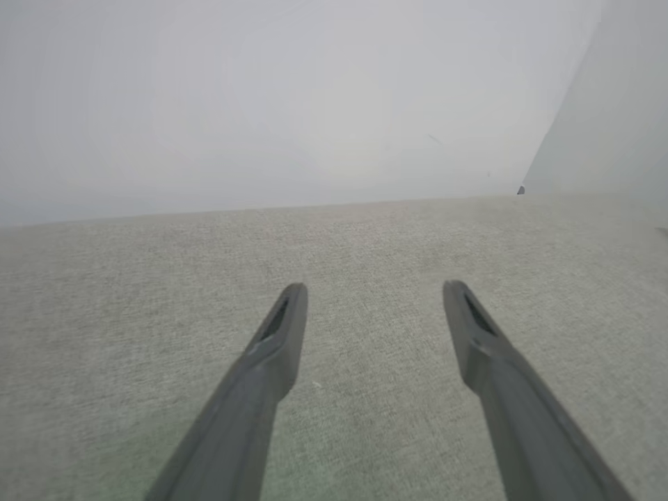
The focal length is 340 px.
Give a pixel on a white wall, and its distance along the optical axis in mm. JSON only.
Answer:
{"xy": [246, 105], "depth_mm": 396}

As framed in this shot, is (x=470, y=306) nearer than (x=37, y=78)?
Yes

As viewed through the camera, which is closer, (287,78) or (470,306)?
(470,306)

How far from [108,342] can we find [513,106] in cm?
62.1

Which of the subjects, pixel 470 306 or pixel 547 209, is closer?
pixel 470 306

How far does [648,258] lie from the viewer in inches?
10.52

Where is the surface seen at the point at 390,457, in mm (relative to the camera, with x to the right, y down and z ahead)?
(23, 87, 141)

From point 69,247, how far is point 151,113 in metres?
0.19

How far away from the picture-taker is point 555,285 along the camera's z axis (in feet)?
0.74

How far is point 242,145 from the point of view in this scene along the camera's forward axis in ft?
1.39

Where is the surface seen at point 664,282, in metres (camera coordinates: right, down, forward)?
(0.266, 0.026, 0.239)

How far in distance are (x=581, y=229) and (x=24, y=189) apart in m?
0.56

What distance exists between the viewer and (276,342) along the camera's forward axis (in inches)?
3.14

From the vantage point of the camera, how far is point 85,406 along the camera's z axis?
0.15m

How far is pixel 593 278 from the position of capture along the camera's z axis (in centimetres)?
23.5

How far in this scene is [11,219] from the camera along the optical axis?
37.6 cm

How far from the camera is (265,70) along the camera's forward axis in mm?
381

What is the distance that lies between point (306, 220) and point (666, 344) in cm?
26.6
